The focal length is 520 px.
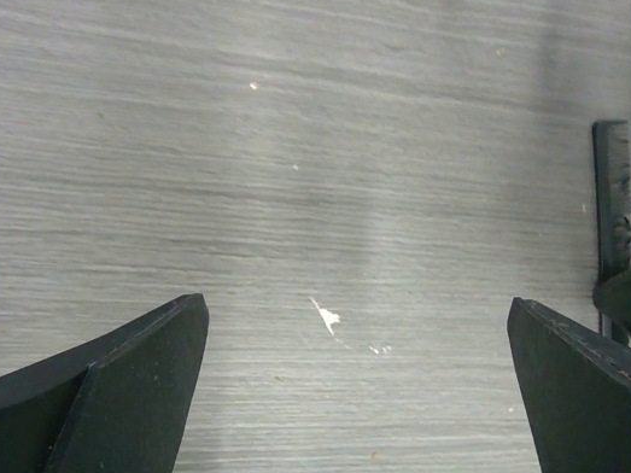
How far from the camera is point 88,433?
8.9cm

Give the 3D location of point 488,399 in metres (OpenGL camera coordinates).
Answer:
(0.104, -0.099, -0.304)

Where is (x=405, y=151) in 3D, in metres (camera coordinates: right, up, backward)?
(0.050, 0.046, -0.281)

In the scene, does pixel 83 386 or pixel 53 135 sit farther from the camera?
pixel 53 135

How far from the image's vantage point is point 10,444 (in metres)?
0.07

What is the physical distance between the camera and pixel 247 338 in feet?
0.93

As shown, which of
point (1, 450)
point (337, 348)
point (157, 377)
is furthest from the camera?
point (337, 348)

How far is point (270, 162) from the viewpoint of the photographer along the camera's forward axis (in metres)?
0.27

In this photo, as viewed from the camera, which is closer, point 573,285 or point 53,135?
point 53,135

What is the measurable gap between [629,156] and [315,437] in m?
0.25

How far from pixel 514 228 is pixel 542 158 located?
0.04m

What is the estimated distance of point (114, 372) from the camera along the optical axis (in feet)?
0.32

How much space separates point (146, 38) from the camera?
0.26 meters

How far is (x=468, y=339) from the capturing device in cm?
29.8

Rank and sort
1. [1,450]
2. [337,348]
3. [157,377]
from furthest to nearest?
1. [337,348]
2. [157,377]
3. [1,450]

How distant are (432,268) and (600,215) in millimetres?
111

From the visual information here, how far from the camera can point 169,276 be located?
0.897 ft

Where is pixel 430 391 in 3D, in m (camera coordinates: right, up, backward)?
(0.068, -0.091, -0.299)

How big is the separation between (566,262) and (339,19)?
19.1 cm

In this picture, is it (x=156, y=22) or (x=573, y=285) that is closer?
(x=156, y=22)

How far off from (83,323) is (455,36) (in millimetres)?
244

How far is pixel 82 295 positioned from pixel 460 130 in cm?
21.5

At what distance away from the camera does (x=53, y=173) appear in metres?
0.26
